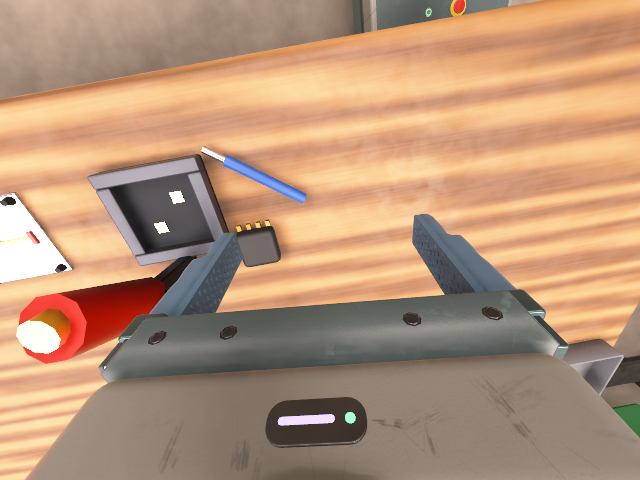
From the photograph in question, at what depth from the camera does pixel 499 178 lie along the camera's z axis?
404mm

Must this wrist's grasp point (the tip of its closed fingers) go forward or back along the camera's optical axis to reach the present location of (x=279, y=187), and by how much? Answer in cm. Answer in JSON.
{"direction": "forward", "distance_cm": 19.8}

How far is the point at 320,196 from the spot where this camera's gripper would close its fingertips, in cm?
23.6

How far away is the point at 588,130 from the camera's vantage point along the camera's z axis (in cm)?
38.1

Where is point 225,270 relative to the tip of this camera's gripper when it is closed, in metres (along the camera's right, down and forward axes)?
(-0.056, 0.019, -0.021)

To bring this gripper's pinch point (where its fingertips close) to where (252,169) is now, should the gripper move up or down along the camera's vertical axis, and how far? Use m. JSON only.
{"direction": "up", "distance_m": 0.095}

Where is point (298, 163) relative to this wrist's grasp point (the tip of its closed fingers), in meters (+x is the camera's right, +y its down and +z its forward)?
(-0.033, -0.107, 0.201)

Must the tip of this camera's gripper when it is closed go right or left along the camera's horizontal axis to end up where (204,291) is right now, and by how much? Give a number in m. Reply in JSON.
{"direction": "left", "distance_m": 0.056}

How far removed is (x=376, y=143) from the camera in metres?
0.362

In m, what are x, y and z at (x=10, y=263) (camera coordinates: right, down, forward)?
(-0.470, 0.036, 0.389)

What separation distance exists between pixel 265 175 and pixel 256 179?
14 mm

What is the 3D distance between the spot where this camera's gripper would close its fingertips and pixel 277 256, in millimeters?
252

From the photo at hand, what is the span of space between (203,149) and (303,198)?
14.5 centimetres

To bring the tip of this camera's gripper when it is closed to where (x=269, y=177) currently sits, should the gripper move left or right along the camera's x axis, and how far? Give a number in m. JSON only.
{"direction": "left", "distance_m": 0.073}

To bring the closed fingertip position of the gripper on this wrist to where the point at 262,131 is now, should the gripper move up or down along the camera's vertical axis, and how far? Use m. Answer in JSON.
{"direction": "up", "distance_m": 0.143}

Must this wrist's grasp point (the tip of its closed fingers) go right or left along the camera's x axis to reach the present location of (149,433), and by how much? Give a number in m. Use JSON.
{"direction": "left", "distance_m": 0.036}

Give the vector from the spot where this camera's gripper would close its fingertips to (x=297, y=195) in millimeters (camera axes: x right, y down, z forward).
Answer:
(-35, -63, 207)

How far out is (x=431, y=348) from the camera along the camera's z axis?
2.37 inches

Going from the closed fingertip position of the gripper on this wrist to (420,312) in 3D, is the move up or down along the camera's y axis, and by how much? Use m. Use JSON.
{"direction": "down", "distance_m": 0.021}
